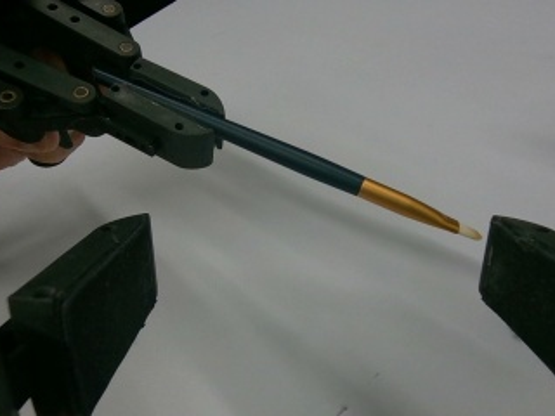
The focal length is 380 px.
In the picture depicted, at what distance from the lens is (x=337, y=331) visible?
159 mm

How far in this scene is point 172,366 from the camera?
172mm

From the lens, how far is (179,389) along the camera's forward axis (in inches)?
6.43

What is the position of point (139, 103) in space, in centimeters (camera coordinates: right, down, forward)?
(-4.8, -3.7, 13.2)

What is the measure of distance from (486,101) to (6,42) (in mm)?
245

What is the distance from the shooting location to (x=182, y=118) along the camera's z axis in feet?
0.43

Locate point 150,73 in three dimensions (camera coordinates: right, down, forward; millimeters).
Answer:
(-48, -51, 143)

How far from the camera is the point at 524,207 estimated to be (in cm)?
17.1

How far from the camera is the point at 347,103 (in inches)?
10.44

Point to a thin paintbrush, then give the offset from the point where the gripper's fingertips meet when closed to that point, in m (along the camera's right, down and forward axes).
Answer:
(309,169), offset (0.000, -0.022, 0.017)

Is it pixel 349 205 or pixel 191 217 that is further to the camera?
pixel 191 217

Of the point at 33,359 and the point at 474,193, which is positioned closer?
the point at 33,359

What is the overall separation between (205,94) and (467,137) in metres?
0.15

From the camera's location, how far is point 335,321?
6.40 inches

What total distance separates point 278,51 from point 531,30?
202mm

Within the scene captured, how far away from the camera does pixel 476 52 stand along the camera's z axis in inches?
10.22

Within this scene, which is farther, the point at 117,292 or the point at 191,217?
the point at 191,217

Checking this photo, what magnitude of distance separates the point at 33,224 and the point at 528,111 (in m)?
0.34
